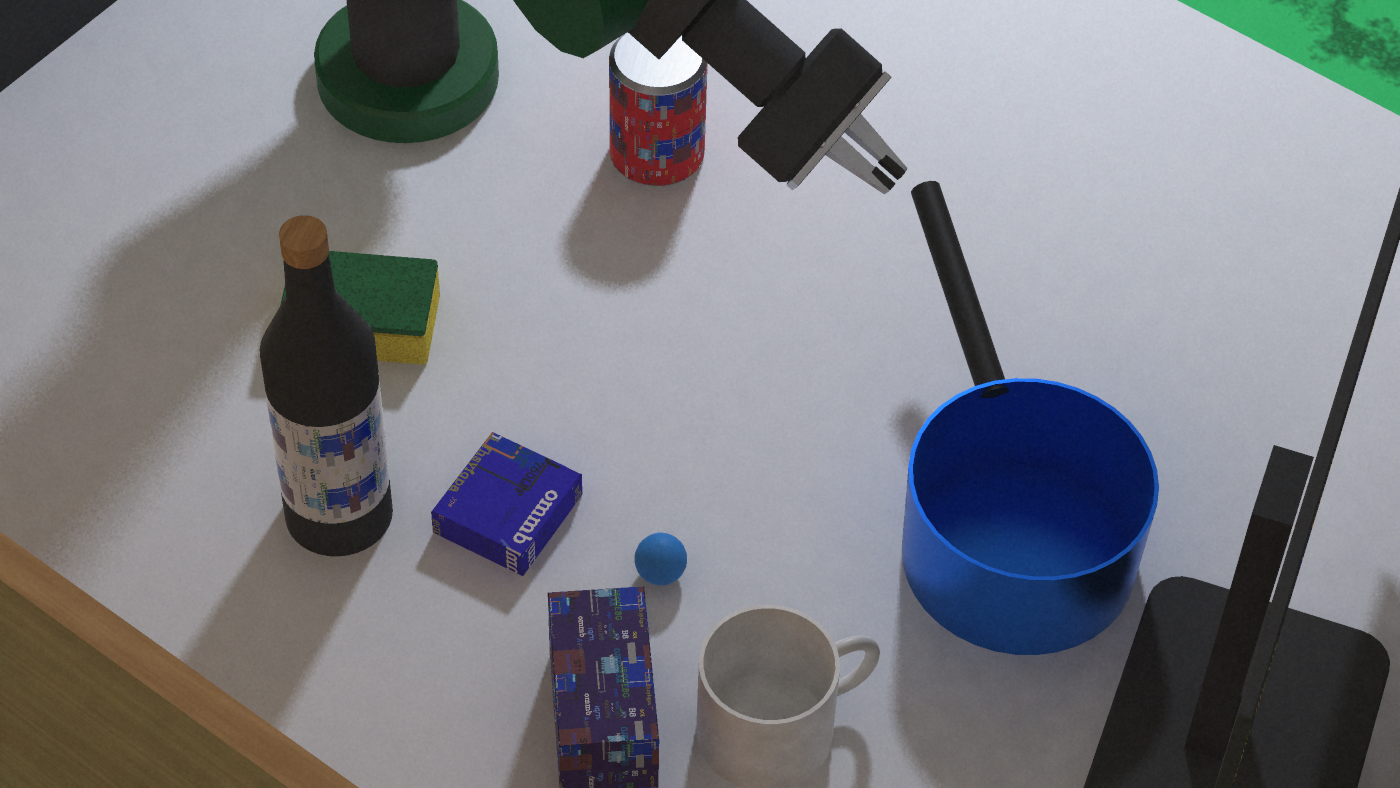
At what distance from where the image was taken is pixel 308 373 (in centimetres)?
192.2

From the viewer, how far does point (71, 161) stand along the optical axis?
2298 mm

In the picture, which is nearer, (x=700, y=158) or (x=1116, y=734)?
(x=1116, y=734)

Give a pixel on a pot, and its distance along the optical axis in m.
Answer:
(1019,491), 2.118 m

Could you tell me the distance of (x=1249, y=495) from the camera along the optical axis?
2125 mm

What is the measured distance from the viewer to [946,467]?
2.110 metres

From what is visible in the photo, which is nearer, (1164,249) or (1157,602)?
(1157,602)

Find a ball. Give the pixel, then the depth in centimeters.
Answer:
(660,559), 204.0 centimeters

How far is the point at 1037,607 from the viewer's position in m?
1.989

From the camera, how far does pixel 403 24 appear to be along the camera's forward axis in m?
2.252

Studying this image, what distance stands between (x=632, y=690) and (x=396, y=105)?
1.930 feet

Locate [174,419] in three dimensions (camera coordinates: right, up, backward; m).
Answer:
(-0.380, -0.018, -2.147)

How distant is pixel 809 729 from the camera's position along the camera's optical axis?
1922 millimetres

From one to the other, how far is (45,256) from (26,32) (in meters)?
0.205

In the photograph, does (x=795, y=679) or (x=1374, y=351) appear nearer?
(x=795, y=679)

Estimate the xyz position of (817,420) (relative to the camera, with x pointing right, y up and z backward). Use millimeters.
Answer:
(85, -19, -2158)

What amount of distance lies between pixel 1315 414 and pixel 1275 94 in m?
0.322

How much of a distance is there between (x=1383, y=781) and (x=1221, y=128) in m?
0.594

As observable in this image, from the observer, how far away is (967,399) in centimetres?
206.2
